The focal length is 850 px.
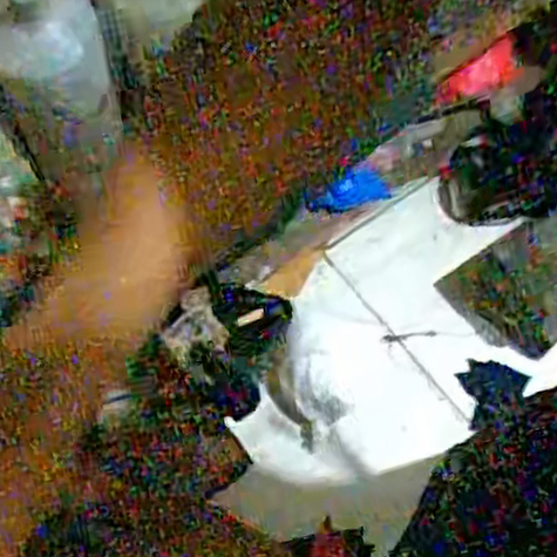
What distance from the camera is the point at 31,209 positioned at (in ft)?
1.53

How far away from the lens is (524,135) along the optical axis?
42.65 inches

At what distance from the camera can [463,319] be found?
114.5 centimetres

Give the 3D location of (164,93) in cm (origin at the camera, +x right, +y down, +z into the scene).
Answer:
(-6.5, -10.2, 49.4)

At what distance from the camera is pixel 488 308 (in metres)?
1.14

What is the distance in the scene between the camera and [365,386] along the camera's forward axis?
107.4 centimetres

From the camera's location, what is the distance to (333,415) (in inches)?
41.41

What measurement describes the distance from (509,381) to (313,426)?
260 mm

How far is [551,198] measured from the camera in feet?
3.60

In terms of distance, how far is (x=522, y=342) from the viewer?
3.701 ft

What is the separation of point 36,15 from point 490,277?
0.72 meters

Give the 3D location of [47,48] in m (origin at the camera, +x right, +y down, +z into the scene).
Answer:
(-0.159, -0.155, 0.601)

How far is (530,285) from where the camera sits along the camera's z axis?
112.6 cm

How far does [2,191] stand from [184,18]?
8.49 inches

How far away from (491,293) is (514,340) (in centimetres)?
6.7

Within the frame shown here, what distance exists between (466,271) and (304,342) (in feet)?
0.81

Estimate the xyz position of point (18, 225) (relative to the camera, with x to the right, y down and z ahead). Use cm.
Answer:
(-14.1, -2.9, 46.0)
